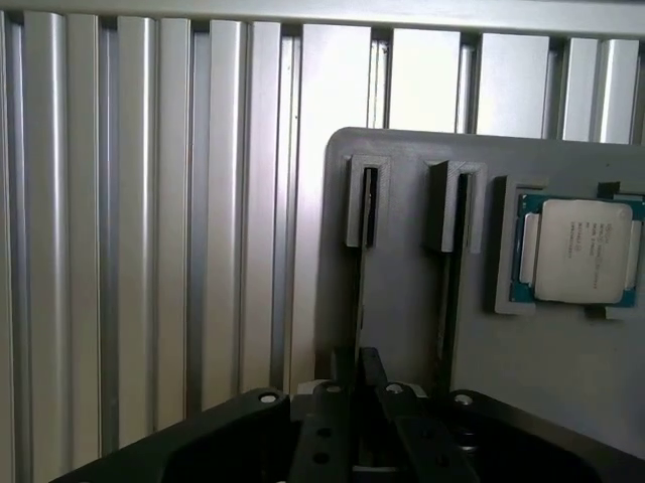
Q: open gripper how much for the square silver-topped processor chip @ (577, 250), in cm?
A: 4 centimeters
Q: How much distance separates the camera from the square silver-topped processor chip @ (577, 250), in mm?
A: 162 millimeters or so.
